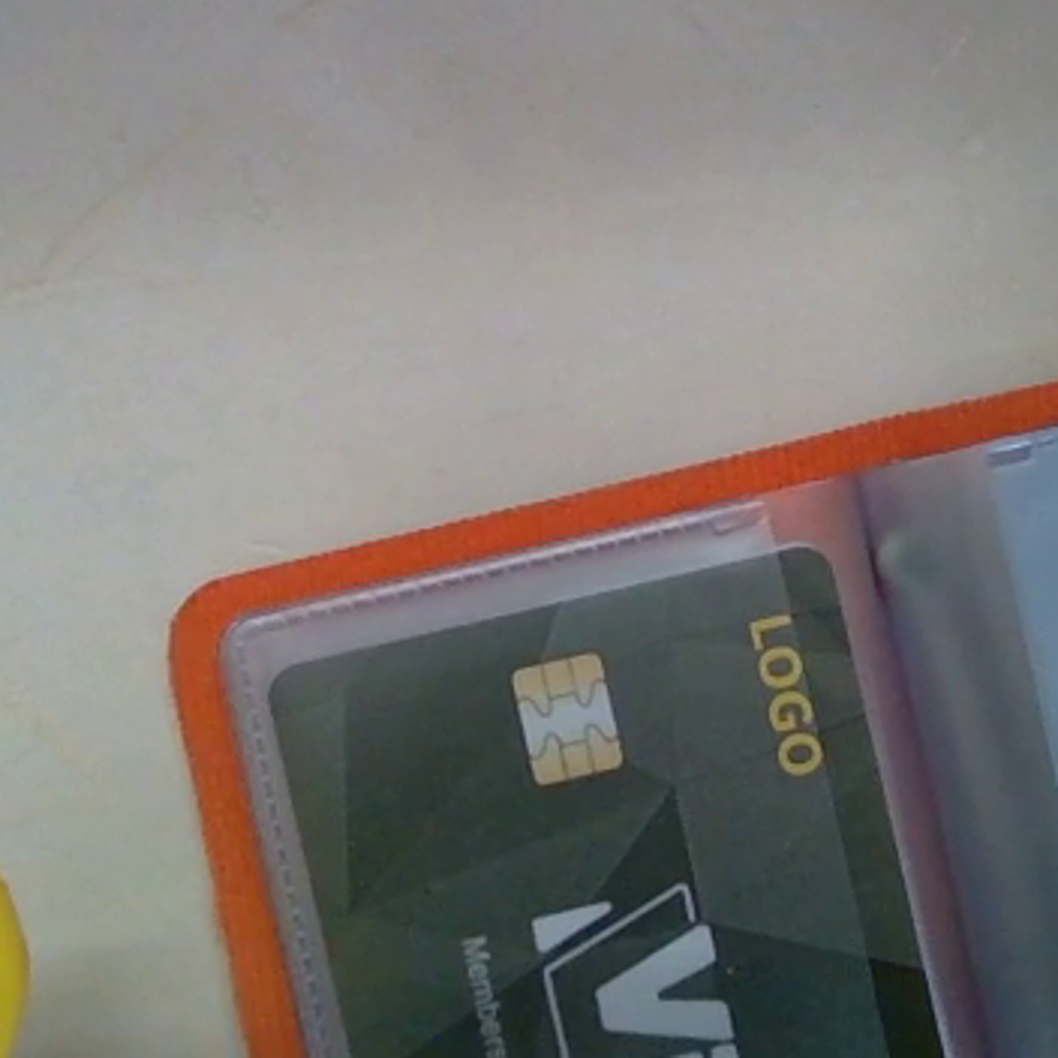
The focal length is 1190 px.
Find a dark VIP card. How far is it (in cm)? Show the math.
Location: (530, 785)
Edges: (299, 984), (896, 845)
Size in pixels = √((896 - 299)² + (984 - 845)²) = 613 px
Actual size ≈ 6.0 cm
Depth = focal length × actual size / size in pixels = 1190 × 6.0 / 613 = 11.6 cm
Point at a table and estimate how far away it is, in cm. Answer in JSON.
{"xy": [530, 61], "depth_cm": 12.3}
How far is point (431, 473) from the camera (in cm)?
12.1
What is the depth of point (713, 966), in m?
0.113
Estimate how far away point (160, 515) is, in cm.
11.9
